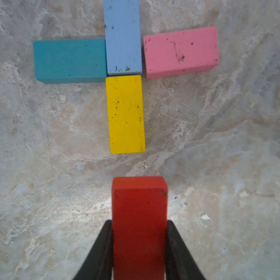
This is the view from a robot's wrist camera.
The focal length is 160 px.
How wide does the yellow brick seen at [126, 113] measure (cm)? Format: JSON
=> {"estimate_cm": 3.0}
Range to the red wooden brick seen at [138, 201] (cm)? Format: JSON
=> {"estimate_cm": 8.1}
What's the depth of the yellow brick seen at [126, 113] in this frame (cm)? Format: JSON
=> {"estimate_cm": 13.2}
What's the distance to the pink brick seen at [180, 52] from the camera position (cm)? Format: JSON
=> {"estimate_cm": 13.0}
